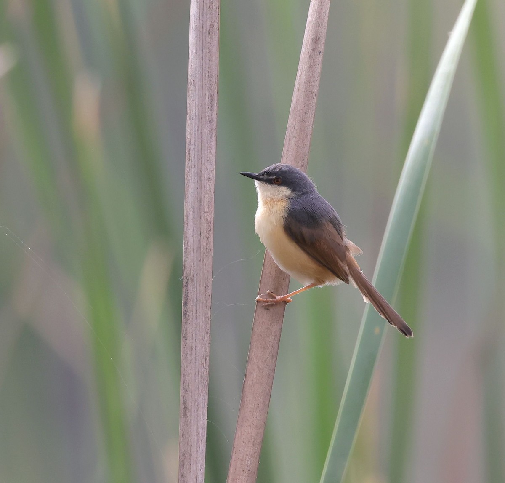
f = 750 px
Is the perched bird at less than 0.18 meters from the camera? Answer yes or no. No
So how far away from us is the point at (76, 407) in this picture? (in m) 0.374 meters
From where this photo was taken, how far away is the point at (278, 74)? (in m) 0.331 meters
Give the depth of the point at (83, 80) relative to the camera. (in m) 0.346 meters
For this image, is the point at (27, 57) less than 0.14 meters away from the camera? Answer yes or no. No
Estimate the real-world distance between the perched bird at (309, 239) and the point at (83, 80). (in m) 0.131 meters
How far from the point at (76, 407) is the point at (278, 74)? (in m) 0.190 meters
